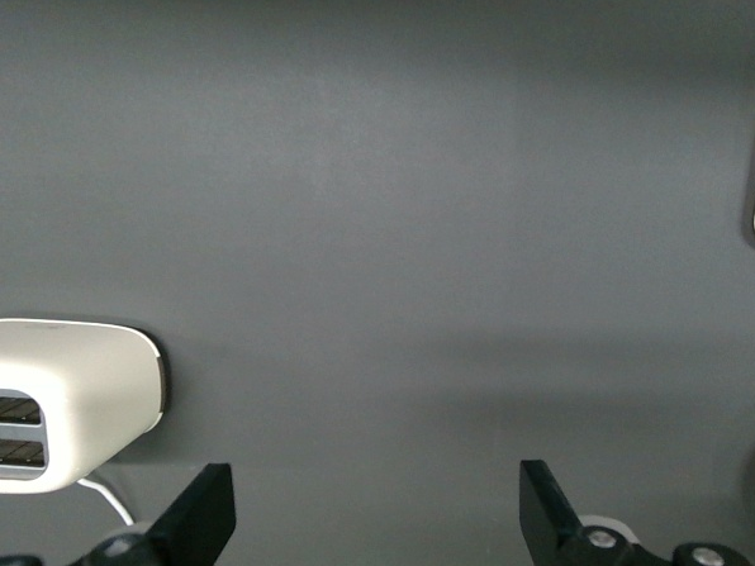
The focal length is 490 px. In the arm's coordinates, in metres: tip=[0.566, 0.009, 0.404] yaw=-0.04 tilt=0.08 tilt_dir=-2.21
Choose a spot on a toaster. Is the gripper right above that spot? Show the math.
Toaster: at (71, 398)
Going straight down, the gripper lands at: (416, 308)
Gap right in the picture: about -0.306 m
Gap up in the picture: about -0.055 m
Picture right, in the arm's axes = (cos(yaw), sin(yaw)) = (cos(-0.04), sin(-0.04)) = (0.999, -0.040)
Picture up, in the arm's axes = (-sin(yaw), cos(yaw)) = (0.040, 0.999)
Move = gap right * picture right + gap up * picture up = -0.306 * (0.999, -0.040) + (-0.055) * (0.040, 0.999) = (-0.308, -0.043) m
New position = tip + move = (0.566, 0.009) + (-0.308, -0.043) = (0.258, -0.034) m
Length of the move = sqrt((-0.308)^2 + (-0.043)^2) = 0.311 m
Lined up (within 0.02 m)? 0.311 >= 0.02, so no
